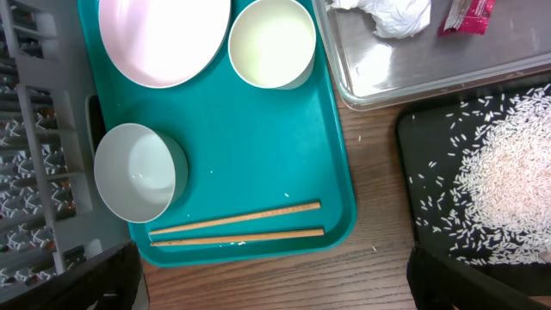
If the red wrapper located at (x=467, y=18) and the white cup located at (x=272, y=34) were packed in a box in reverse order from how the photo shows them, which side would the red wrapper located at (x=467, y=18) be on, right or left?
left
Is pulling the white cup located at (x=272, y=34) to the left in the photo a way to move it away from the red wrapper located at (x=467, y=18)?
yes
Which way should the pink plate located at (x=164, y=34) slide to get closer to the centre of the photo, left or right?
right
